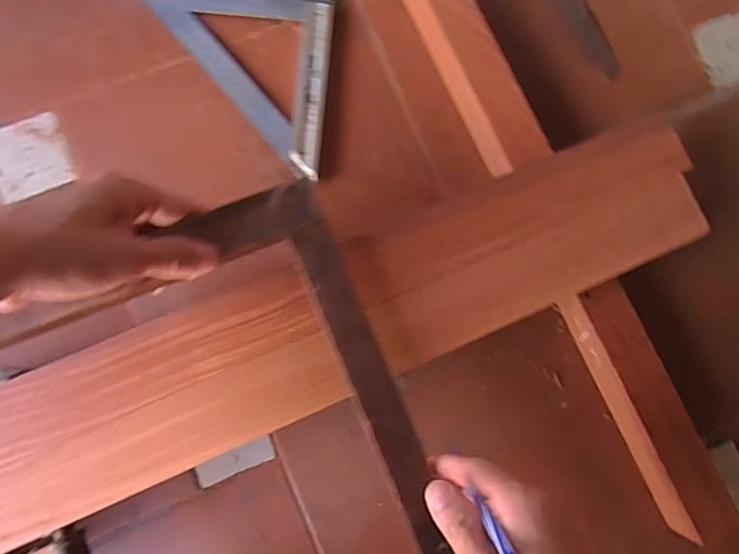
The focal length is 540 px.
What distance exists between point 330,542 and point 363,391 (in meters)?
0.19

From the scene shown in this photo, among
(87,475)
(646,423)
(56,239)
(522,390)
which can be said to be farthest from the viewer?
(522,390)

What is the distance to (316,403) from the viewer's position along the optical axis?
1.255 feet

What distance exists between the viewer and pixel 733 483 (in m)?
0.47

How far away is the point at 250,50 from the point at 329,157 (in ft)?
0.44

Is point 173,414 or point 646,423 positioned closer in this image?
point 173,414

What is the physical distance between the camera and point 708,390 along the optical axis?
490 mm

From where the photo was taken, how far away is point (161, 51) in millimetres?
522

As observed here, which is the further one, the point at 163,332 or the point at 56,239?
the point at 163,332

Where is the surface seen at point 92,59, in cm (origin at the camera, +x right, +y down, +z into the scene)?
(-25.8, -20.4, 52.2)

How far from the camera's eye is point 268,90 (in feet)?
1.69

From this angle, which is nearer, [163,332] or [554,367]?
[163,332]

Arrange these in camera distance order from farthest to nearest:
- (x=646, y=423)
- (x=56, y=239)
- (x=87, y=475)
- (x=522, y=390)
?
(x=522, y=390), (x=646, y=423), (x=87, y=475), (x=56, y=239)

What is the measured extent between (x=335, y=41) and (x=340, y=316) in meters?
0.30

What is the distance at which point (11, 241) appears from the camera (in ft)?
0.91

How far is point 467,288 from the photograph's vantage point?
1.290ft

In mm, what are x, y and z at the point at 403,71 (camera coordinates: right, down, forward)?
(34, -202, 524)

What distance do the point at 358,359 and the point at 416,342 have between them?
1.86 inches

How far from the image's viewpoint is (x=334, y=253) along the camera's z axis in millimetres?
380

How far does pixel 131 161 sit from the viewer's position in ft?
1.64

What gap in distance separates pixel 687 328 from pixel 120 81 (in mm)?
593

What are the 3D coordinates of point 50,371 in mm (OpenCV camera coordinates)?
(-217, 65, 384)

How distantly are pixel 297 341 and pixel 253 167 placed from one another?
0.19 m
